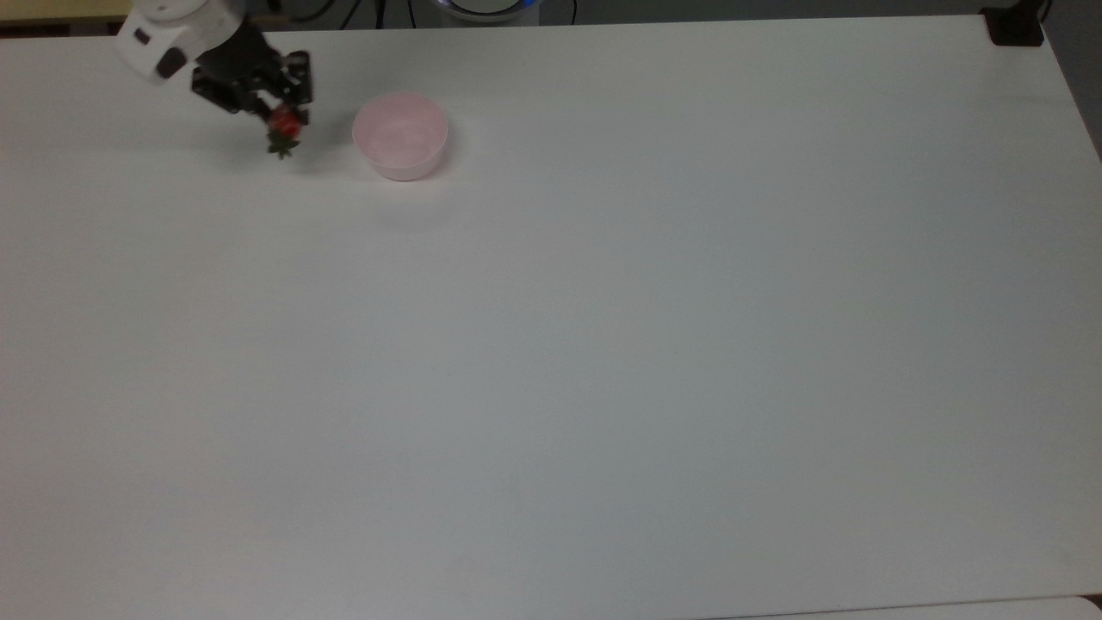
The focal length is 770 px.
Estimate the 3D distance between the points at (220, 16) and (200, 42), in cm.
3.2
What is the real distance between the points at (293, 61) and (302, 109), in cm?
8.3
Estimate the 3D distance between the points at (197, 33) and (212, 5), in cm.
3.0
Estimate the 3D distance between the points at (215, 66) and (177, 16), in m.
0.079
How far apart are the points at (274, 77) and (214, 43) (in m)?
0.102
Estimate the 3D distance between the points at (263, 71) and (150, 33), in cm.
12.9
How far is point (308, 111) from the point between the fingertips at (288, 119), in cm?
3.5
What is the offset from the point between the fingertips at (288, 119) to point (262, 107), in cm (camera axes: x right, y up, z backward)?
-2.2, 0.7, 2.7
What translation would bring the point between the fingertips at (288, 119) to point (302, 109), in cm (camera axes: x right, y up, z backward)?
2.5, 0.5, 2.6
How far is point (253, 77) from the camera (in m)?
0.824
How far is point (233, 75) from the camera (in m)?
0.790
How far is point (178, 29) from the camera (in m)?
0.708
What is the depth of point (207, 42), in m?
0.736
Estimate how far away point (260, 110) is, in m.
0.898
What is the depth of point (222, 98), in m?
0.866
